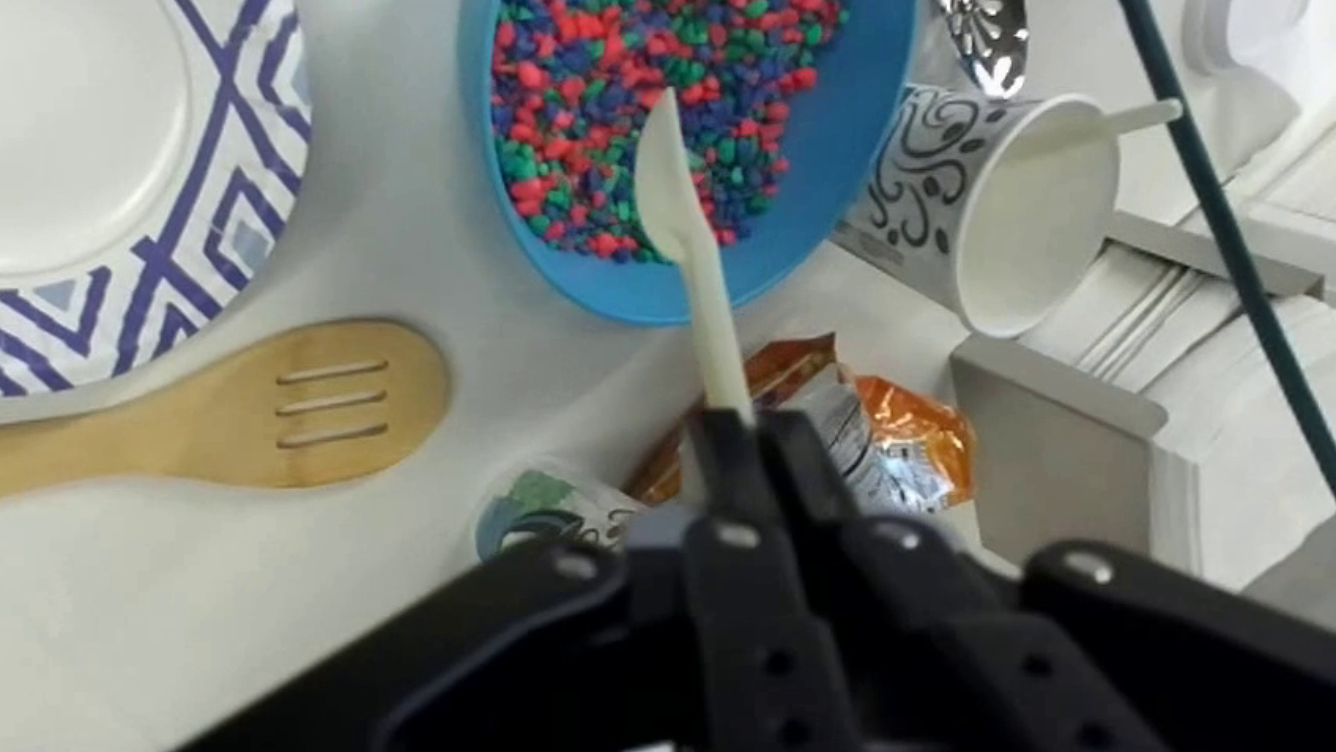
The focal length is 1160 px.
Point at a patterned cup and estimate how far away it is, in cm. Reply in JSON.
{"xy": [944, 237], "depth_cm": 38.9}
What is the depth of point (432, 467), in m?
0.44
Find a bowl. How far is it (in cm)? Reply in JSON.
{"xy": [838, 122], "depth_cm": 41.7}
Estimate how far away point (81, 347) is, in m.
0.32
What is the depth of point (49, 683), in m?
0.39
